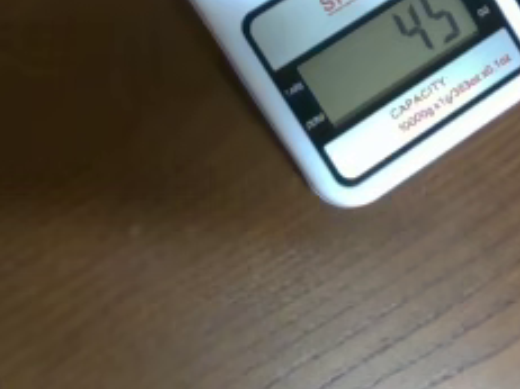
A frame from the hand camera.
Q1. If something struck the display on its right as seen in the photo, would the display move toward the middle or the edge of the frame?
A1. The middle.

Q2. Which of the image's two halves, left or right, should you print if you want the display out of the print?
A2. Left.

